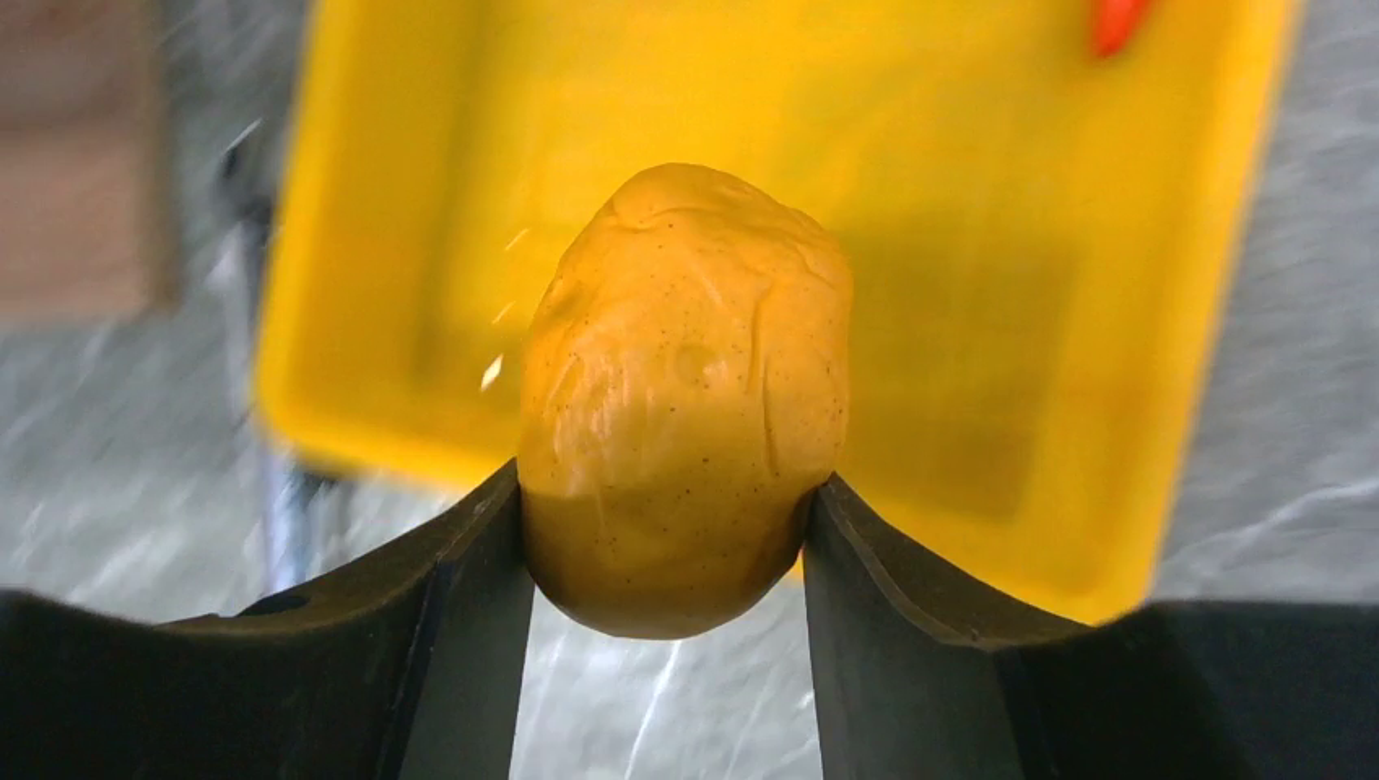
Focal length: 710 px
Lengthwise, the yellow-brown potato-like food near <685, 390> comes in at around 8 cm.
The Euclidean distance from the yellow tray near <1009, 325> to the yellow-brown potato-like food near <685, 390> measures 16 cm.
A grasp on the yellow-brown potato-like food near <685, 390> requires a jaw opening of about 6 cm.
